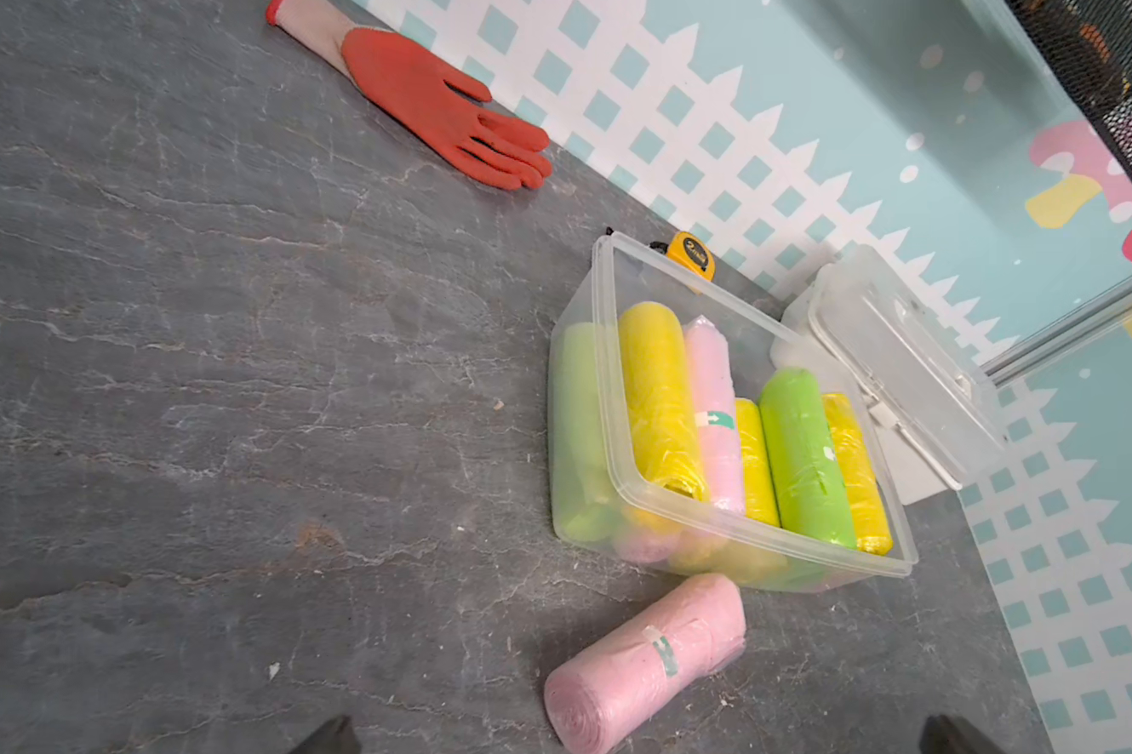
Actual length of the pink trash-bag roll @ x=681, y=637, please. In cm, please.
Approximately 13.6 centimeters.
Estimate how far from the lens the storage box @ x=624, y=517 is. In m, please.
Approximately 0.319 meters.
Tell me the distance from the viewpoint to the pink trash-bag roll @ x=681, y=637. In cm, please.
Approximately 32.2 centimeters.
